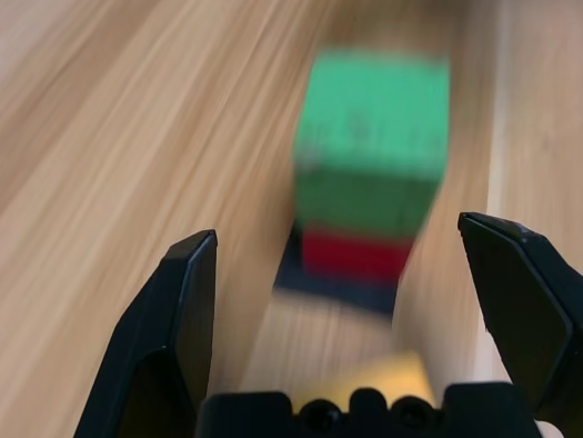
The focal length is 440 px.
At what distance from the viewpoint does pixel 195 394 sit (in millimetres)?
88

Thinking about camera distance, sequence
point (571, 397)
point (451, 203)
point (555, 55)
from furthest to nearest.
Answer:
point (555, 55) → point (451, 203) → point (571, 397)

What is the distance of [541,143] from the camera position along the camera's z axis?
215 mm

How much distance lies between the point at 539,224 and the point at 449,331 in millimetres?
68

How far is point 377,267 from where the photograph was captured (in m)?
0.172

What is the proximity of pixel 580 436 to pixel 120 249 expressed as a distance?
170 mm

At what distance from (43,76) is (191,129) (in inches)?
3.82

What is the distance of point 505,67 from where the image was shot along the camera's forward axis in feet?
0.794

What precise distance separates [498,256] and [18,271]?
0.183m

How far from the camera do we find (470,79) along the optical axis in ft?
0.782

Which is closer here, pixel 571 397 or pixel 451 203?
pixel 571 397

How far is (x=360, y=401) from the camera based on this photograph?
0.209 ft

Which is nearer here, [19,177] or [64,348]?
[64,348]

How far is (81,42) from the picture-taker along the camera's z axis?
0.850ft

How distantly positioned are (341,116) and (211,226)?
9.2cm

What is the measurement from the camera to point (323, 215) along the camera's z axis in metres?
0.146

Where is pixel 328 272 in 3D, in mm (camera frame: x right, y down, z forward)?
(15, 23, 185)

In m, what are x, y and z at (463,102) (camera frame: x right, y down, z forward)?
(0.090, -0.061, 0.230)

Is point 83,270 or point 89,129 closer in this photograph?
point 83,270

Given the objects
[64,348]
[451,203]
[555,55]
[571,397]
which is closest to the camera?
[571,397]

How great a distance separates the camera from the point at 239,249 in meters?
0.189

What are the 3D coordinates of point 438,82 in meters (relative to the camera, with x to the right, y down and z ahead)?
(0.044, -0.041, 0.131)

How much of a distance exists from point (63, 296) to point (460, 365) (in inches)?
6.26
